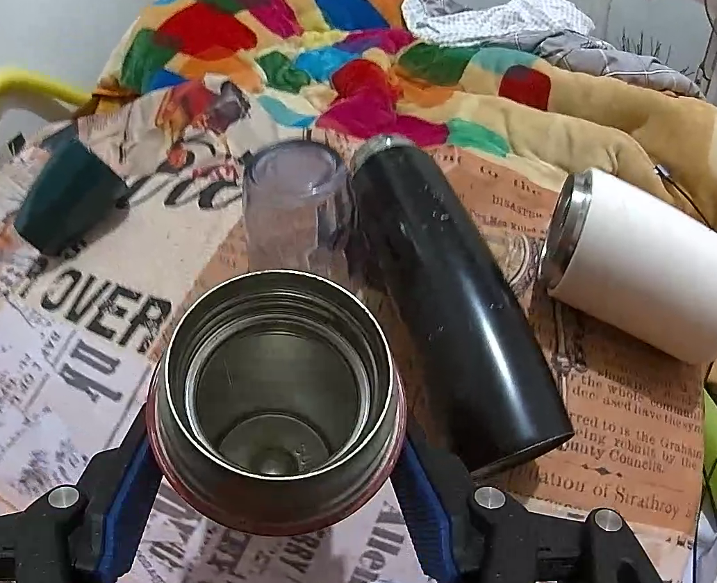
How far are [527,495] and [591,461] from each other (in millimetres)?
46

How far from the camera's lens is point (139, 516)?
0.08 m

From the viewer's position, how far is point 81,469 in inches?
7.54

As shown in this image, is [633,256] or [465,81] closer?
[633,256]

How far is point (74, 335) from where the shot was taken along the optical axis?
0.25 meters

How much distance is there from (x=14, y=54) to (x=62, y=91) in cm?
22.9

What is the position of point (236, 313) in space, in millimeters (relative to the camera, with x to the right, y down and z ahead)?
(-30, 5, 102)

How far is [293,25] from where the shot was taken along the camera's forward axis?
72.2cm

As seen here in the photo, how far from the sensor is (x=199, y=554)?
173 millimetres

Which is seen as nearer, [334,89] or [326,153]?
[326,153]

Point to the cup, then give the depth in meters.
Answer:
[277, 397], 0.111 meters

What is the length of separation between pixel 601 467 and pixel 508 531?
0.597ft

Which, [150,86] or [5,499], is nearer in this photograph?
[5,499]

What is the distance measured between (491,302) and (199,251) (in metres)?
0.20

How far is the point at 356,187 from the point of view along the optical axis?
0.26m

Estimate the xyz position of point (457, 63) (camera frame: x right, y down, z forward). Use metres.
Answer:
(0.180, -0.373, 0.632)

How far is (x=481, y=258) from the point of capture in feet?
0.68

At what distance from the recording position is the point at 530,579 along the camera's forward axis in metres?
0.06
